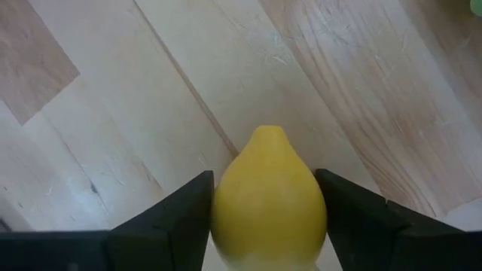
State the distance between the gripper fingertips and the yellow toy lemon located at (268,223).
About 3.5 cm.
